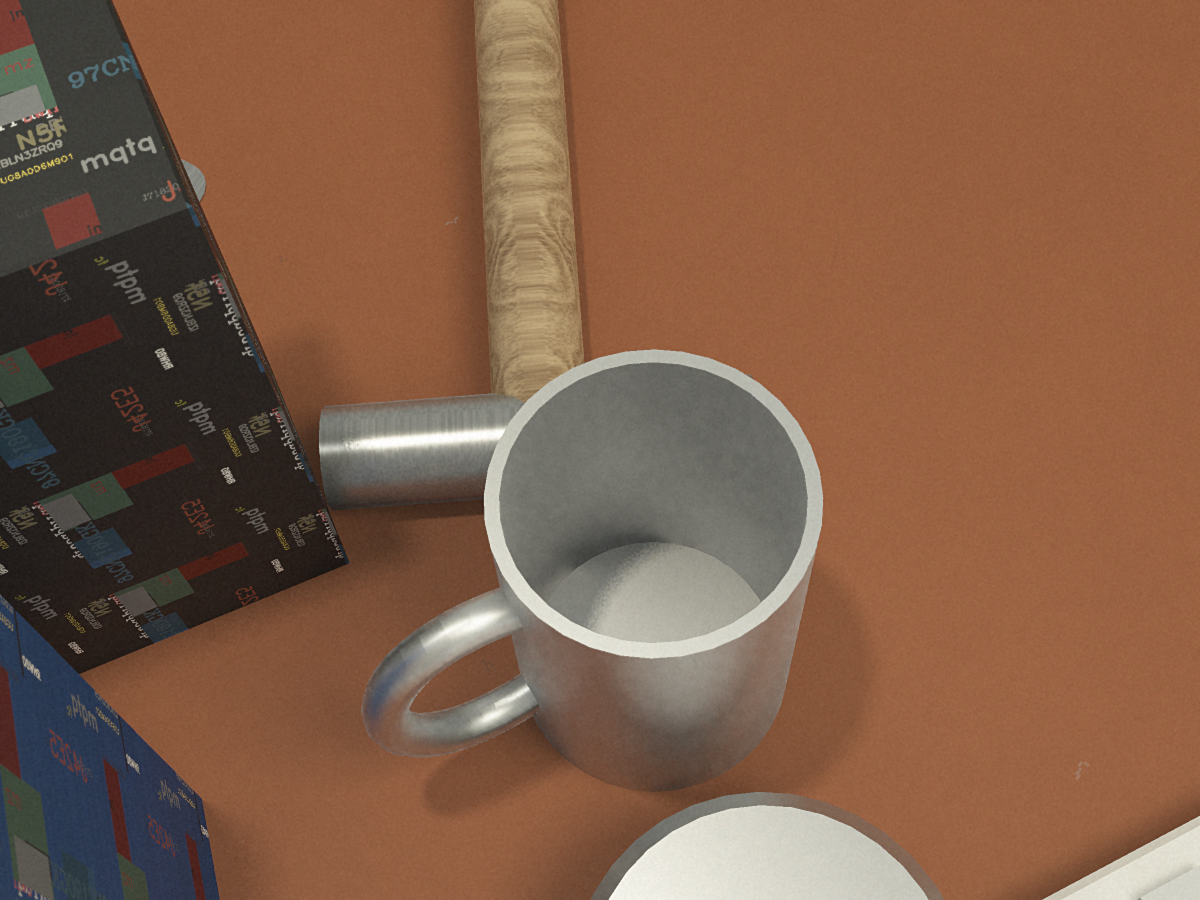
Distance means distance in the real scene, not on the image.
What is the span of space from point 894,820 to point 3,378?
22.4 cm

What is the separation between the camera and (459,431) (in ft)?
1.338

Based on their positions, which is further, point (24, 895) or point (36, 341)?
point (36, 341)

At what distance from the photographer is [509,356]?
0.420 meters

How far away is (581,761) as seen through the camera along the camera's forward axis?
0.387 meters

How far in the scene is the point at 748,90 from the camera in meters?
0.485

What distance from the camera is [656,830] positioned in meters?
0.356

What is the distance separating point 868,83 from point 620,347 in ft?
0.380

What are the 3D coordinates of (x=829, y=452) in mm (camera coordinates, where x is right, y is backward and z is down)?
(61, -431, 1)

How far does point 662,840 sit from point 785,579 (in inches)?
2.97

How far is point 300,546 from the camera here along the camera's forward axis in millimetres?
400

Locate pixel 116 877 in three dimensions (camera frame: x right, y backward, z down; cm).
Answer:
(-8.8, -29.8, 7.8)

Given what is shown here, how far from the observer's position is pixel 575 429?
350 mm

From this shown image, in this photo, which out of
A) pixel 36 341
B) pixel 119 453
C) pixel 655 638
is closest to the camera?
pixel 36 341

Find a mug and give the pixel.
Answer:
(636, 553)

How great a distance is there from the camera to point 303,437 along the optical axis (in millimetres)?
438

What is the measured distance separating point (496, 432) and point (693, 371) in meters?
0.087

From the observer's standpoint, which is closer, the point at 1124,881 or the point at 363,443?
the point at 1124,881
